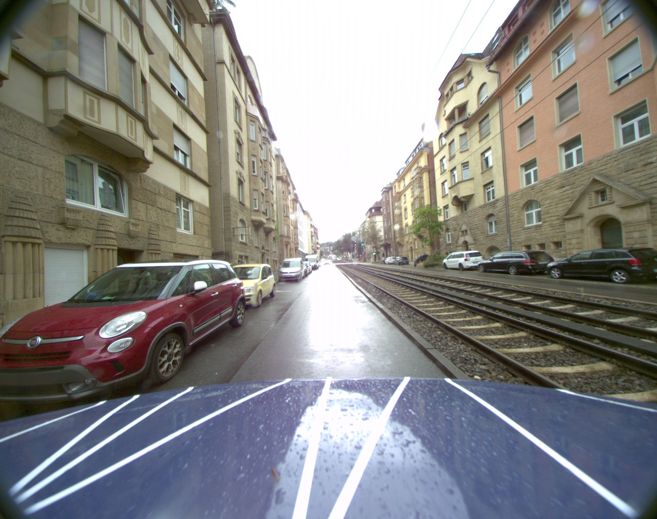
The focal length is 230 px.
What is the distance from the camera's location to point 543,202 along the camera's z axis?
17.2 meters

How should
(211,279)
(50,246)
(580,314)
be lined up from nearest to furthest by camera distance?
1. (211,279)
2. (50,246)
3. (580,314)

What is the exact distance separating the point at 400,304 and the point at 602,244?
15891mm

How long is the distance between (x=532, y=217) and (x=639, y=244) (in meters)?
7.65

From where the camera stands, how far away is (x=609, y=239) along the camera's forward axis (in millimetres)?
13841

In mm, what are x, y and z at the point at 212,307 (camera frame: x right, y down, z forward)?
(-2224, 856, 4353)

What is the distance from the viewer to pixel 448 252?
31471 millimetres

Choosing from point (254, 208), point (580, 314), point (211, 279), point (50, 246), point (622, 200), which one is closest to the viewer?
point (211, 279)

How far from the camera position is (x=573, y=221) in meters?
15.0

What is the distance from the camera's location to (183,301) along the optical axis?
3659 mm

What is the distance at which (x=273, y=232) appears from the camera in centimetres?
2888

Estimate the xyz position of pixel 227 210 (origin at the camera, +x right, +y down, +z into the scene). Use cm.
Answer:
(-724, -363, 1638)

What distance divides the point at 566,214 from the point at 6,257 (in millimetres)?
24932

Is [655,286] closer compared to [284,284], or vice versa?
[655,286]

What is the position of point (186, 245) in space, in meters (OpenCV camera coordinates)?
(-6.90, -0.82, 11.11)

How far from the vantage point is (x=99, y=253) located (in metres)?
6.75

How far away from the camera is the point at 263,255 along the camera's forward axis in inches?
968

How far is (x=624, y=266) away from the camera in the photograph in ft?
30.0

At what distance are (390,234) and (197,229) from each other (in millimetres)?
52160

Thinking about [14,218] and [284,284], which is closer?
[14,218]

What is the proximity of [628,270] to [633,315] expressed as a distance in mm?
5829

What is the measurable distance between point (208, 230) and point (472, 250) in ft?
76.8

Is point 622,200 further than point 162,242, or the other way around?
point 622,200
